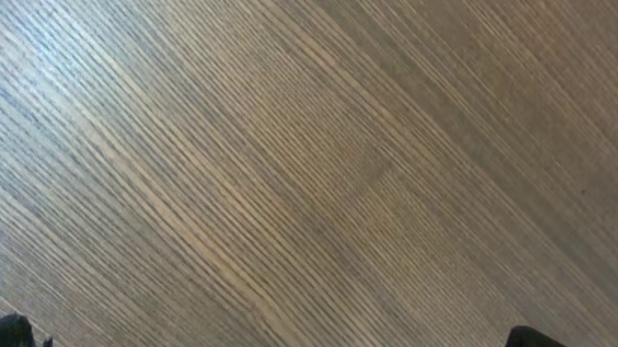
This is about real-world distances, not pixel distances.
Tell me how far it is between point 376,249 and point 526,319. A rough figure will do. 0.09 meters
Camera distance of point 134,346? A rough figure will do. 0.21 meters
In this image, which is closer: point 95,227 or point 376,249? point 95,227
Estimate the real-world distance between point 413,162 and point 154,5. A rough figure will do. 0.14 meters
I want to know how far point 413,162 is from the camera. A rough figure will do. 0.25 meters
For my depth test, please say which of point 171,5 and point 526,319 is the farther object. point 526,319
